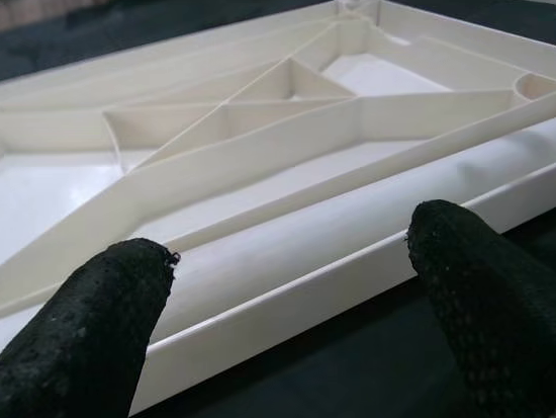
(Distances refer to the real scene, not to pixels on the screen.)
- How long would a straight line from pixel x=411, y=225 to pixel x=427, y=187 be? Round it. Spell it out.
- Eight centimetres
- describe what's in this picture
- A close-up of a white molded piece with raised ribs and a raised rim, lying on a dark surface with two black gripper fingers in front of it.
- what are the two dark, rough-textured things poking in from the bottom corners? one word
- Fingers
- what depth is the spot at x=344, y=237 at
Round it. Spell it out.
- Sixteen centimetres
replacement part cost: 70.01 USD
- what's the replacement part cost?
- The replacement part costs 70.01 USD.
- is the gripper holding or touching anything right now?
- Its two fingers are at the near edge of a white ribbed panel, but it's not clear whether they're actually gripping it.
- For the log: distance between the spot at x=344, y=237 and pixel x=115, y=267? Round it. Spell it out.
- Ten centimetres
